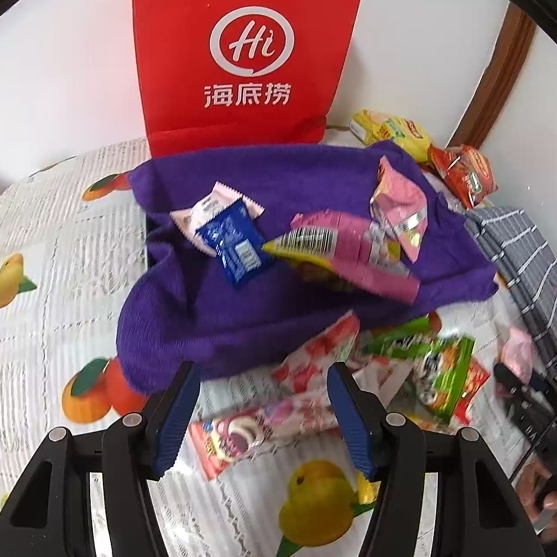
- A snug case is made for the purple cloth at 184,311 and another for the blue packet at 230,232. Which case should the gripper reach for to store the purple cloth at 184,311, the smaller box or the bigger box?
- The bigger box.
- If someone assumed the blue packet at 230,232 was exactly as large as the purple cloth at 184,311, would they overestimate or underestimate the size of the blue packet at 230,232?
- Overestimate.
